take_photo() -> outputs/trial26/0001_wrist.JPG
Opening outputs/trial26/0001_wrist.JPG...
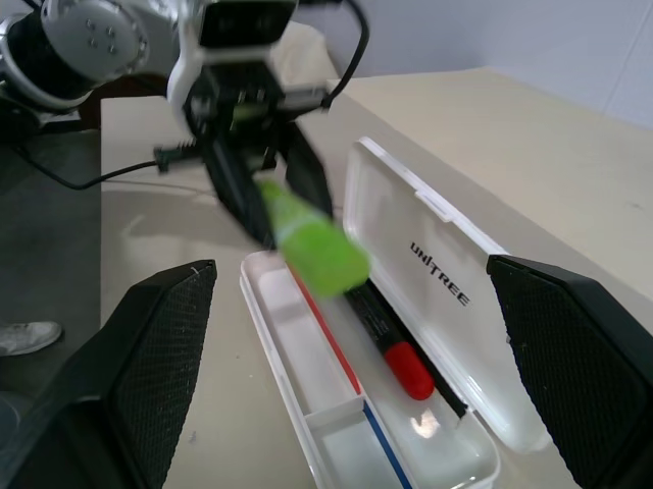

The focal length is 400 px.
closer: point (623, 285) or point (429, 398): point (429, 398)
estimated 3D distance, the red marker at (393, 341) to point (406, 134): 36.2 cm
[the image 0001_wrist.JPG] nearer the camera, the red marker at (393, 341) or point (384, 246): the red marker at (393, 341)
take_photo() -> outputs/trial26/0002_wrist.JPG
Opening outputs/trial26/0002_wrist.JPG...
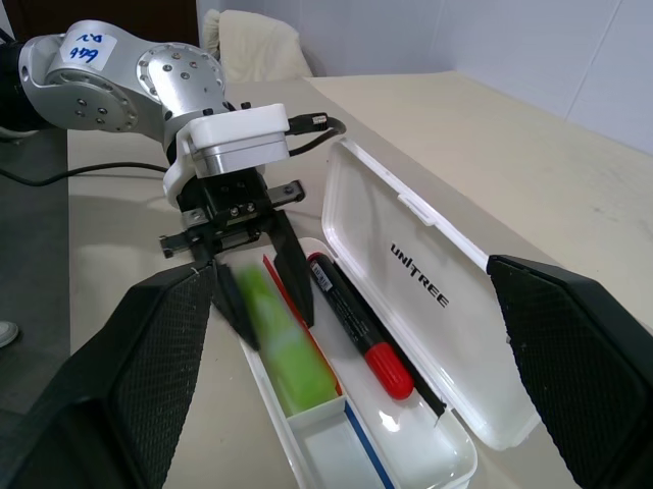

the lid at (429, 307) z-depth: 23.7 cm
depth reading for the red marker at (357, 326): 25.9 cm
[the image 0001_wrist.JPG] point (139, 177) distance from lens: 40.9 cm
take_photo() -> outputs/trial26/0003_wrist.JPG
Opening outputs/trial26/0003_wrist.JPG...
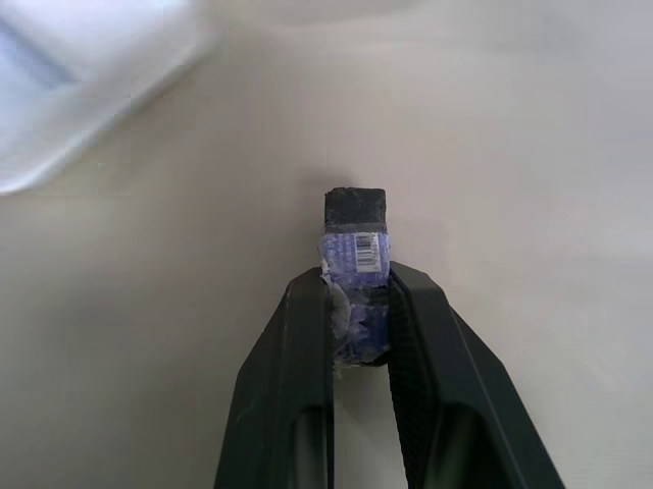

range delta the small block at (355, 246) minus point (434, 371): 2.7 cm
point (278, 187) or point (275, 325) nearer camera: point (275, 325)
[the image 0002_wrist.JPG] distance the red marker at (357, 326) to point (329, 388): 4.5 cm
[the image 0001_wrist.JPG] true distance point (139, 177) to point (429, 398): 34.3 cm
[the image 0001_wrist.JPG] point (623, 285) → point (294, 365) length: 27.2 cm
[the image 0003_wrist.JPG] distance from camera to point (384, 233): 9.1 cm
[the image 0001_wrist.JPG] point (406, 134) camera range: 53.5 cm
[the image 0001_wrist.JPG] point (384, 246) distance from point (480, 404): 11.7 cm
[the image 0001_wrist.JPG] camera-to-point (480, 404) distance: 22.7 cm
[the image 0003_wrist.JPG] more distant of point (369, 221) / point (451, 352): point (369, 221)
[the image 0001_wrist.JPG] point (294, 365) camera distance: 24.9 cm
